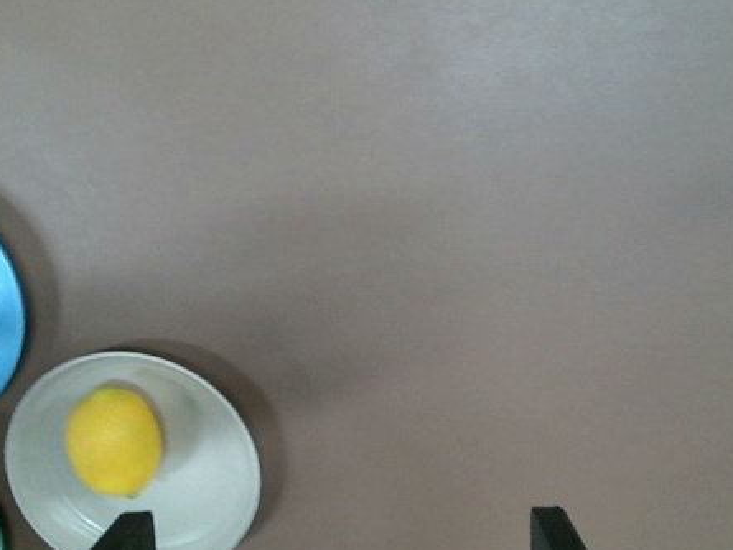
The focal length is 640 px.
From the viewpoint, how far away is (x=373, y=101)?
1.460 feet

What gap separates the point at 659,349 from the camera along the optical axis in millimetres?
473

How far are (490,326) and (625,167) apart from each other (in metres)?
0.15

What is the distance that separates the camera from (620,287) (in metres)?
0.46

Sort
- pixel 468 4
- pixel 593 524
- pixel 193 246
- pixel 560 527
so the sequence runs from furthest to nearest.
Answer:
pixel 593 524
pixel 193 246
pixel 468 4
pixel 560 527

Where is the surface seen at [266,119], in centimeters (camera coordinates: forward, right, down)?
(45.2, -7.0, -10.9)

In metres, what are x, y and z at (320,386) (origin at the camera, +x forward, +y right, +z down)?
(0.496, -0.036, 0.087)

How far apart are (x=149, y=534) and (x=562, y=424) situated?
1.325ft

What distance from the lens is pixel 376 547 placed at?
52.5 cm

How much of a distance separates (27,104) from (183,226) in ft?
0.45

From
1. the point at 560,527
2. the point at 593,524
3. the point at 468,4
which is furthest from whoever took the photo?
the point at 593,524

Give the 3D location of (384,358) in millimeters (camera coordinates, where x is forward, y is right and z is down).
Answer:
(488, 14, 64)

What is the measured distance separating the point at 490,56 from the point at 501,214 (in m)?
0.11

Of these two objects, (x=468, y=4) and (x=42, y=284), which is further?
(x=42, y=284)

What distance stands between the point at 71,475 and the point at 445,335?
321mm

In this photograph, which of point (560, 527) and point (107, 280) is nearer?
point (560, 527)

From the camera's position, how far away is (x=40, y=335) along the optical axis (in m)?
0.50

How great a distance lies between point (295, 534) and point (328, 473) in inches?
2.51

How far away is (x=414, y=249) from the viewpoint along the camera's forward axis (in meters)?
0.47

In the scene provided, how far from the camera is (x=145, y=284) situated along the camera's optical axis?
48.5 cm

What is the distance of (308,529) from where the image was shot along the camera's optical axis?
0.53 m

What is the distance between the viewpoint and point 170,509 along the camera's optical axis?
51.6cm

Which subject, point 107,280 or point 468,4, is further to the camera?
point 107,280
